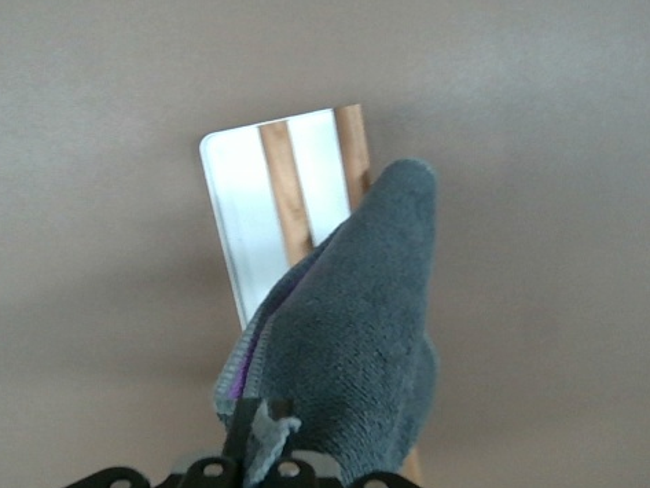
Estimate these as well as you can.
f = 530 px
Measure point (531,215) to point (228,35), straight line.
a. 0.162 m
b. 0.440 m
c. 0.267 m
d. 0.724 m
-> c
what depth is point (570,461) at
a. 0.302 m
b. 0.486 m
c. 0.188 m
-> b
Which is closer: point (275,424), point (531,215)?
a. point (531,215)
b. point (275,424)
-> b
